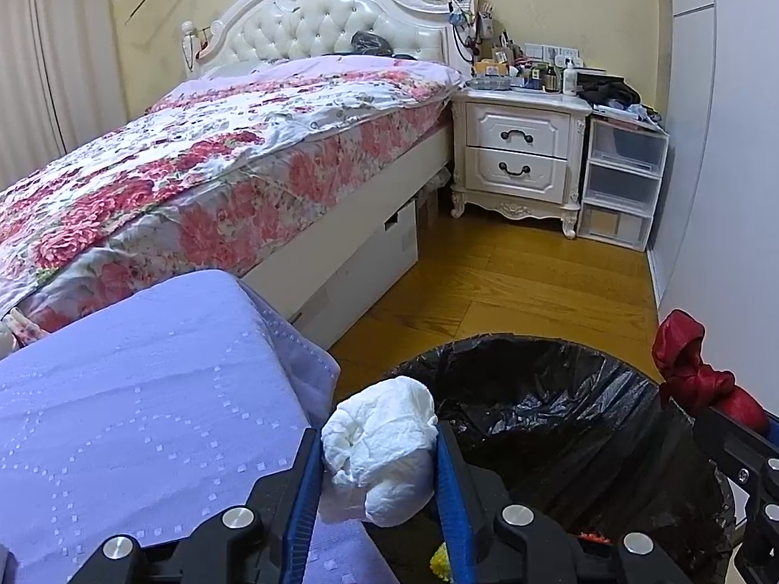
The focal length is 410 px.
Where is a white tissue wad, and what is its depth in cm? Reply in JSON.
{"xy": [379, 439], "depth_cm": 10.4}
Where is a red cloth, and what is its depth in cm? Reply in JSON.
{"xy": [694, 385], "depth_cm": 12.3}
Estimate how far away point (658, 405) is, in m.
0.248
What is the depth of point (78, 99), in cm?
184.3
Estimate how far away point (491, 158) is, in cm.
143.3
